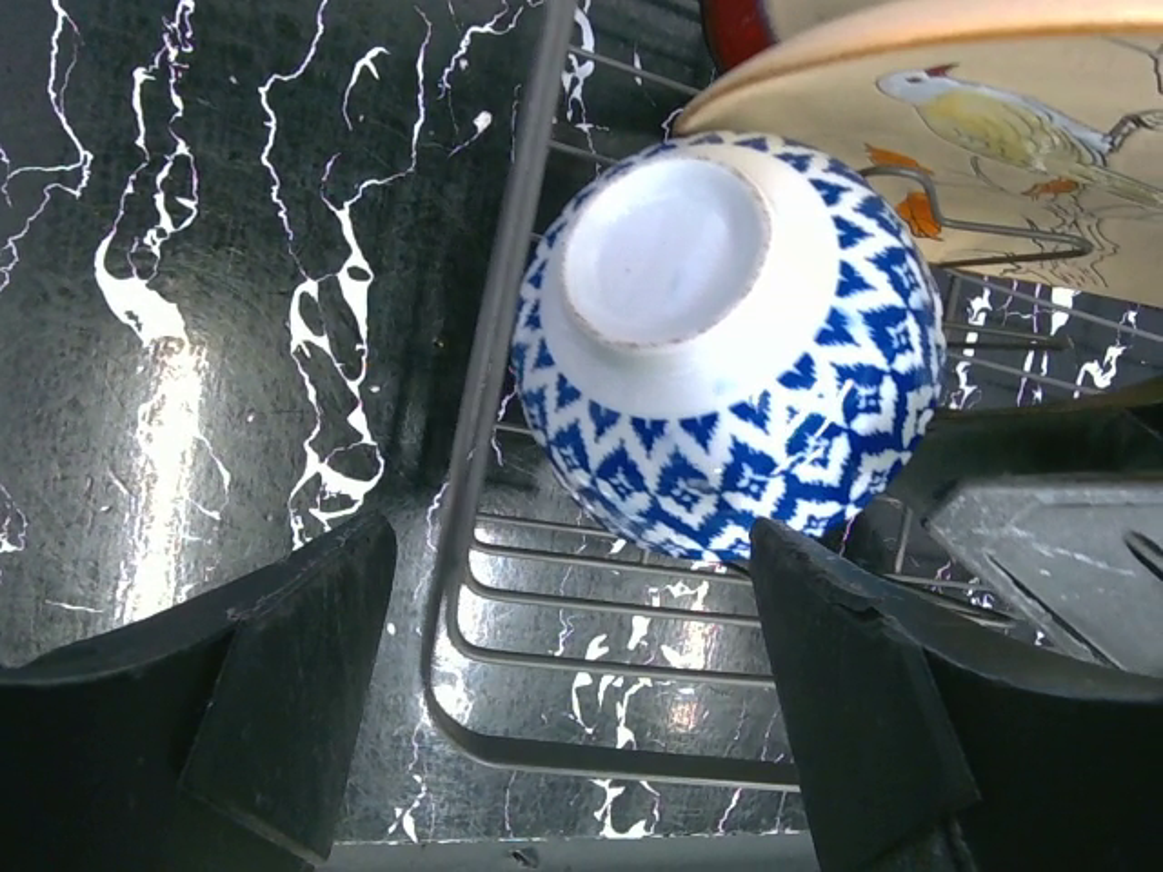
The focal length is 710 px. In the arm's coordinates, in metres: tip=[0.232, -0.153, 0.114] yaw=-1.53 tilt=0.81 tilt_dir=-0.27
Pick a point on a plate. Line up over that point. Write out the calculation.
Plate: pixel (874, 91)
Spot straight below the gripper: (485, 466)
Gap right in the picture: about 0.054 m
Gap up in the picture: about 0.090 m
Picture right, in the arm's axes = (cos(yaw), sin(yaw)) = (cos(-1.53), sin(-1.53)) = (0.041, -0.999)
Picture up, in the arm's axes = (-sin(yaw), cos(yaw)) = (0.999, 0.041)
Move = gap right * picture right + gap up * picture up = 0.054 * (0.041, -0.999) + 0.090 * (0.999, 0.041) = (0.092, -0.050) m
Goal = tip + move = (0.232, -0.153) + (0.092, -0.050) = (0.324, -0.203) m
Length of the move = sqrt(0.092^2 + (-0.050)^2) = 0.105 m
Already lined up (within 0.02 m)? 0.105 >= 0.02, so no
